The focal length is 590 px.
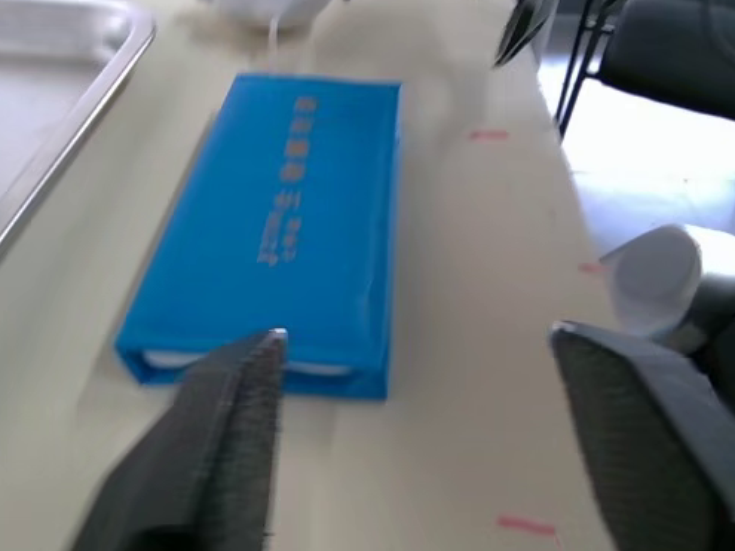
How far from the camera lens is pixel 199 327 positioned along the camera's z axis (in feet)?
0.57

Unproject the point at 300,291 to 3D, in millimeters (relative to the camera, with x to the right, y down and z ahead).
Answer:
(-21, 5, 183)

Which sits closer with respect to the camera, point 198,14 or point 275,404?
point 275,404

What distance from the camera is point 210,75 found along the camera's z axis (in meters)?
0.33

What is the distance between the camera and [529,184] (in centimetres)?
27.0

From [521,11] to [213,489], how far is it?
0.984 ft

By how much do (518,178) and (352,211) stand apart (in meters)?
0.10

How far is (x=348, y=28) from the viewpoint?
0.37m

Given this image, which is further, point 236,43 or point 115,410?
point 236,43

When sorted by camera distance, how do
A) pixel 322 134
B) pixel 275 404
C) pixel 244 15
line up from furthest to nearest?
pixel 244 15 → pixel 322 134 → pixel 275 404

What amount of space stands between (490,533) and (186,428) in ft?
0.40

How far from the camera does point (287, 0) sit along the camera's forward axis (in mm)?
323

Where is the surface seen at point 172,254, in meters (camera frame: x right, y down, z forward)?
(-0.064, -0.007, 0.194)

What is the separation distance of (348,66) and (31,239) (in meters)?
0.19

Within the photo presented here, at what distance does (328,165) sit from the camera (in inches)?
8.95

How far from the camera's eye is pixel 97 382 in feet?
0.62

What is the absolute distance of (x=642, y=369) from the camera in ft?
0.24

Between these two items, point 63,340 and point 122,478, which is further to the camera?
point 63,340

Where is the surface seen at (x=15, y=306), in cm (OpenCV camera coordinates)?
(-12.7, 1.1, 20.9)

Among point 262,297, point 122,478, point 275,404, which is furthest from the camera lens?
point 262,297

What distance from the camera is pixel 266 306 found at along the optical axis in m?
0.18

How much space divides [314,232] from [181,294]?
0.159 ft

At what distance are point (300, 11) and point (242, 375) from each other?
302 mm
